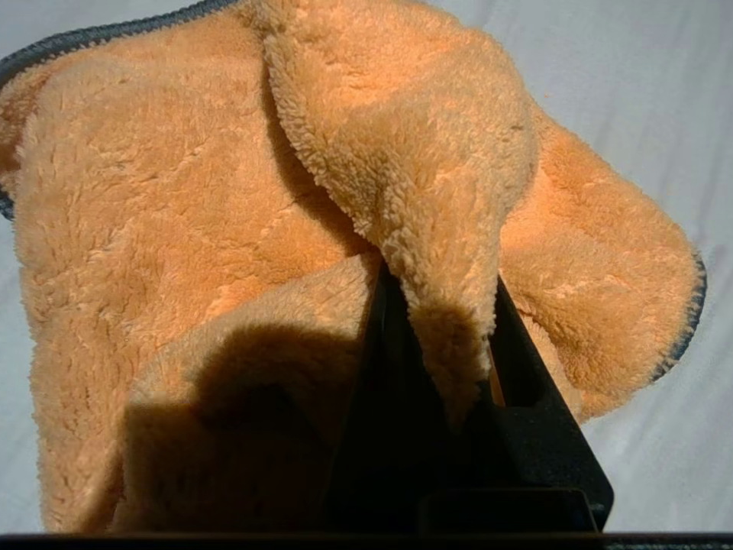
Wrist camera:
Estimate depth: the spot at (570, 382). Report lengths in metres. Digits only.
0.115
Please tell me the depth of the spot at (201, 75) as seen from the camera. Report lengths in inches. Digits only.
5.2
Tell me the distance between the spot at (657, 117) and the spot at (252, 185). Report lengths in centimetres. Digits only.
13.9
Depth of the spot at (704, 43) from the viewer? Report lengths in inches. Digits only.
6.9
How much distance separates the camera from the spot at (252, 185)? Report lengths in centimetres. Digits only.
12.9
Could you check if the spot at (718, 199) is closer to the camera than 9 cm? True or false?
False.
